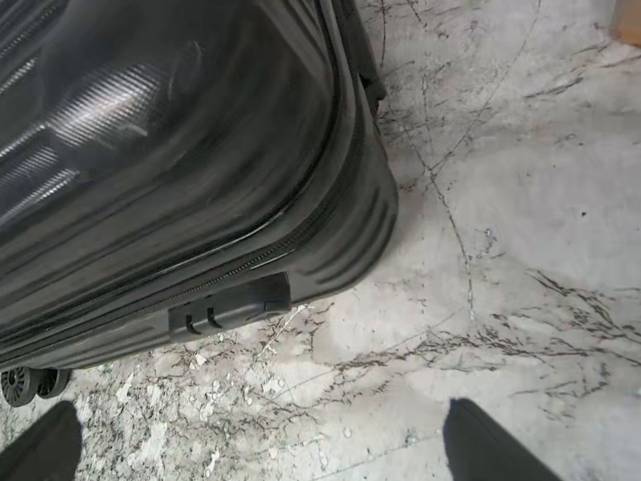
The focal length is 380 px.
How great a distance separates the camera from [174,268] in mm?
173

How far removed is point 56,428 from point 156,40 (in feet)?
0.317

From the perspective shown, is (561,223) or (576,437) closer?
(576,437)

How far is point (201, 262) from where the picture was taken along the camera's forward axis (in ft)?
0.556

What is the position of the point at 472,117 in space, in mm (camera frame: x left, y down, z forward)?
(-102, -81, 277)

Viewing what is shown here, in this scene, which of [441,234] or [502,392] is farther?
[441,234]

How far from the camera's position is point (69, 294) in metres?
0.178

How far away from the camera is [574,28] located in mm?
266

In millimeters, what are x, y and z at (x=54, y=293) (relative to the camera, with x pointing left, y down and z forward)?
(132, 24, 173)

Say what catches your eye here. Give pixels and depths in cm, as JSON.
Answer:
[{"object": "lock", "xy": [204, 318], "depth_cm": 22.3}]

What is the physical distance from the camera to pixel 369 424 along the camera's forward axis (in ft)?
0.812

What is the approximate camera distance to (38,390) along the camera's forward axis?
36.4cm

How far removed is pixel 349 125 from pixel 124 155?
0.309ft

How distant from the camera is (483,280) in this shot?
0.245m

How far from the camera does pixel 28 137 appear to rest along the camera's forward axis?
109 millimetres

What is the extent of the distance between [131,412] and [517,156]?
0.352 meters

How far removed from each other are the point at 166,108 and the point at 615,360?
231mm
